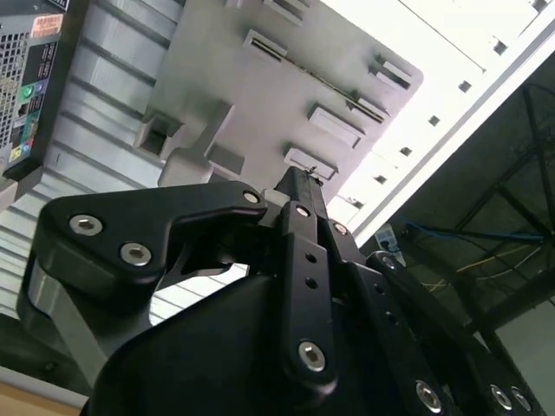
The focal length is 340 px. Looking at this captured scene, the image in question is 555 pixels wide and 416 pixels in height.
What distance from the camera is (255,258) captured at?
0.375 feet

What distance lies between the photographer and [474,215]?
1.306 meters

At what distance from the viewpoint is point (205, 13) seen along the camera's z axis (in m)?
0.295

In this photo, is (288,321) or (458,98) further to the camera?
(458,98)

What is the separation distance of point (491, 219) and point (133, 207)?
1.504 meters

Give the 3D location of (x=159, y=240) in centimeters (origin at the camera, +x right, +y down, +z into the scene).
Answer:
(-2.7, 0.8, 7.8)

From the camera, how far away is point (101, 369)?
0.062 meters

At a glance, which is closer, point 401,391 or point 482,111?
point 401,391

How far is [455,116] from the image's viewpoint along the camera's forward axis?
341 millimetres

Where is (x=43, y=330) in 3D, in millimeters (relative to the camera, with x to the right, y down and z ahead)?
(-54, 29, 79)

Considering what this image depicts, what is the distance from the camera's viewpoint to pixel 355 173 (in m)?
0.378

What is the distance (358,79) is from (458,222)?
1207 millimetres

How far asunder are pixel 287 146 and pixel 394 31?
14.2cm

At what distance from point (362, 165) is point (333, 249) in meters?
0.278

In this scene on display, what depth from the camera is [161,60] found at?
1.059 ft

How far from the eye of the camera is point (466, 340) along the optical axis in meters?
0.095

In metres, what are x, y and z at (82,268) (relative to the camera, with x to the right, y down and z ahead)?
(-0.038, 0.012, 0.067)

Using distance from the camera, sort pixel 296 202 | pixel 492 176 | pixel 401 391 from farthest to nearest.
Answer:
1. pixel 492 176
2. pixel 296 202
3. pixel 401 391

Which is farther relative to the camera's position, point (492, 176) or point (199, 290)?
point (492, 176)

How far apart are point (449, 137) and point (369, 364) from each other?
33.7 centimetres

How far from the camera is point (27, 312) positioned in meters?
0.079

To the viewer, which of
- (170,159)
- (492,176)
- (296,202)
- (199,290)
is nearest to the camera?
(296,202)

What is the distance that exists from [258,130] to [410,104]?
0.152 m
